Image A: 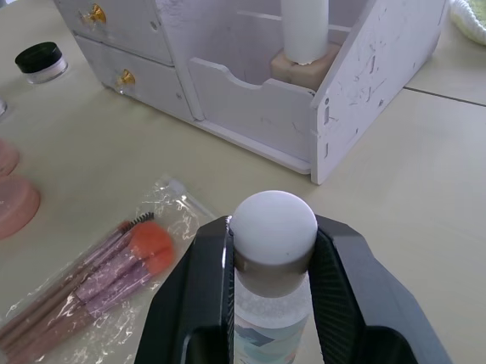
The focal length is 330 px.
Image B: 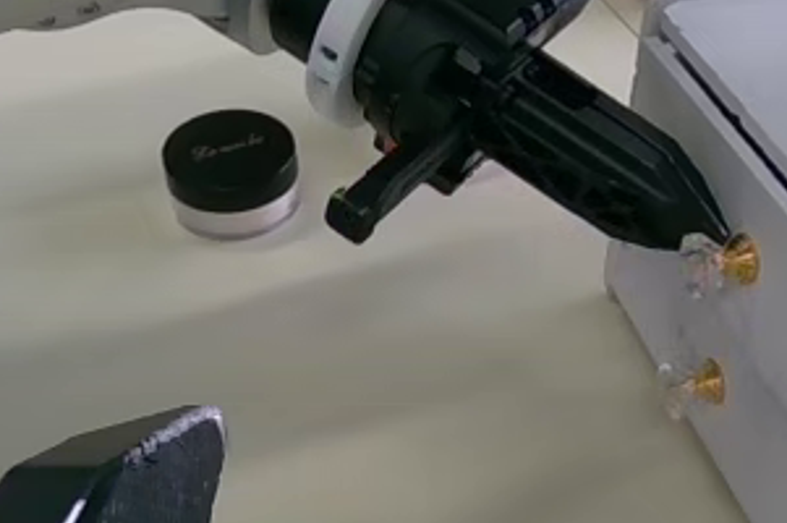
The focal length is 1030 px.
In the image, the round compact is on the left.
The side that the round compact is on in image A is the left.
